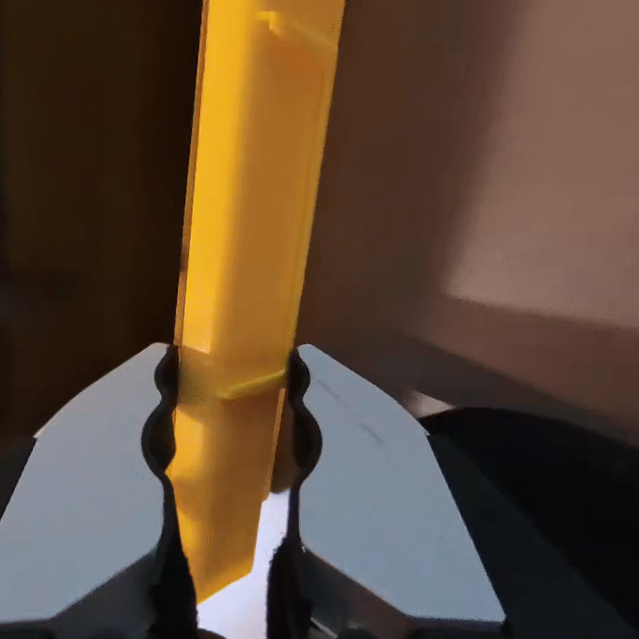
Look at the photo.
(1) Quick one: the spot at pixel (474, 64) or the spot at pixel (326, 483), which is farther out from the camera?
Solution: the spot at pixel (474, 64)
(2) Order the spot at pixel (524, 591) and the spot at pixel (195, 73) by distance to the camera: which is closest?
Solution: the spot at pixel (524, 591)
(3) For the log: distance between the spot at pixel (195, 73) and the spot at pixel (524, 591)?
Solution: 17.2 centimetres
(4) Between the spot at pixel (223, 56) and the spot at pixel (114, 609), what's closest to the camera?
Solution: the spot at pixel (114, 609)
(5) Depth to the spot at pixel (522, 22), please.
Solution: 12.0 centimetres
